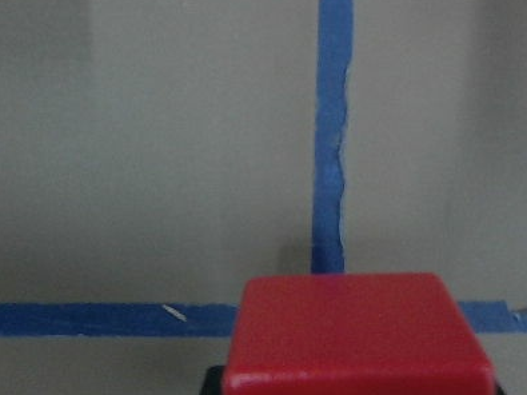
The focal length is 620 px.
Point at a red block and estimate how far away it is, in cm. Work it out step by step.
Pixel: (360, 379)
Edge pixels: (223, 383), (494, 383)
Apparent size = 494 - 223 = 271 px
True size ≈ 5.0 cm
Distance = focal length * true size / apparent size = 620 * 5.0 / 271 = 11.4 cm
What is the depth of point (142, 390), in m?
0.187
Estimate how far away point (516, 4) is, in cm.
17.5
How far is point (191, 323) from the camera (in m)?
0.185
